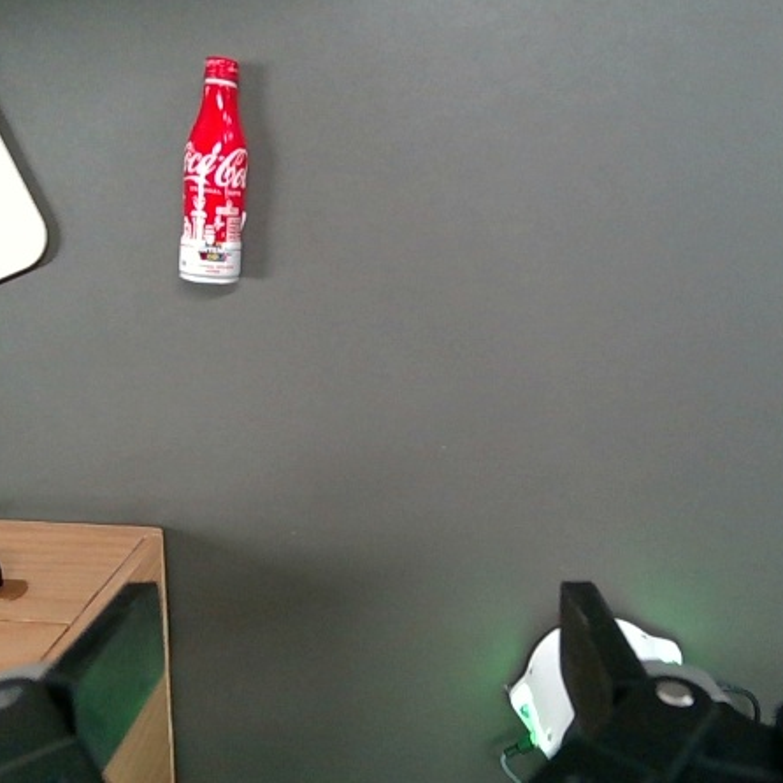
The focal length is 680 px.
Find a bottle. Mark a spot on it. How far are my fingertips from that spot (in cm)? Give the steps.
Where the fingertips would meet: at (353, 595), depth ≈ 15.5 cm
Bottle: at (215, 181), depth ≈ 57.4 cm
Forward = object depth - fingertip depth = 57.4 - 15.5 = 41.9 cm
Right of the fingertips ≈ -14.4 cm
Down from the fingertips ≈ -20.7 cm
Total distance = sqrt(forward^2 + right^2 + down^2) = sqrt(41.9^2 + (-14.4)^2 + (-20.7)^2) = 48.9 cm
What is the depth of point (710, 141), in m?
0.603
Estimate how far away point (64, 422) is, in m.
0.660
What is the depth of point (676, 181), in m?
0.611
